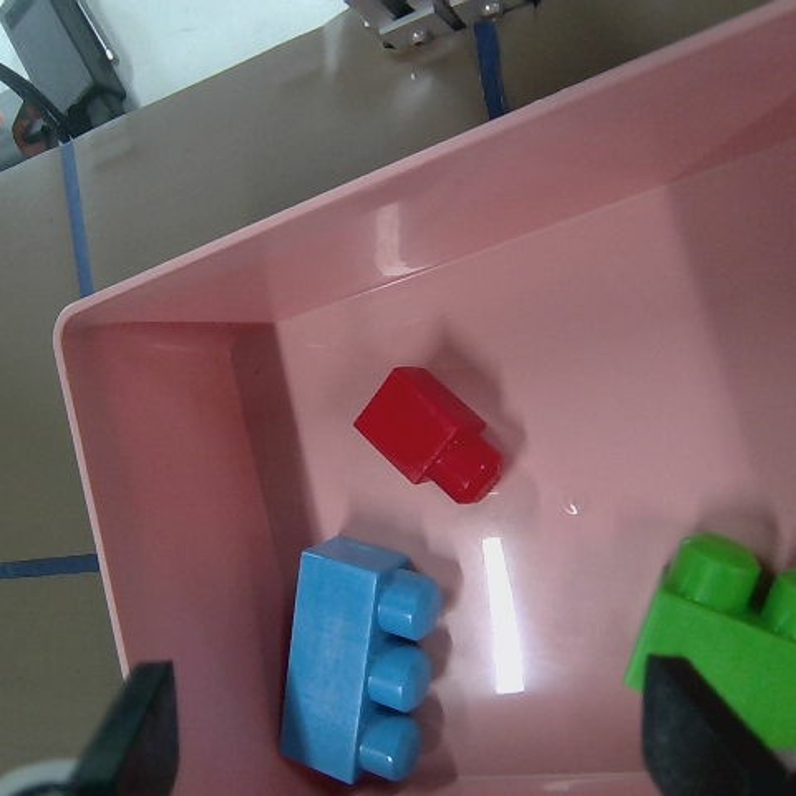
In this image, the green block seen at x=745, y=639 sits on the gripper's right.
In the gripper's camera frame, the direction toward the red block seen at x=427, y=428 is up.
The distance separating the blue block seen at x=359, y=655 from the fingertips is 17 cm.
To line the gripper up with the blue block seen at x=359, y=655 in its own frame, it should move 1 cm to the left and 7 cm down.
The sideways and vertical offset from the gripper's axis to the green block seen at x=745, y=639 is 12 cm to the right and 3 cm down.
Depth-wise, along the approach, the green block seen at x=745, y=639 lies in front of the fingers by 9 cm.
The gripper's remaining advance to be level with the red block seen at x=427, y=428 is 15 cm.
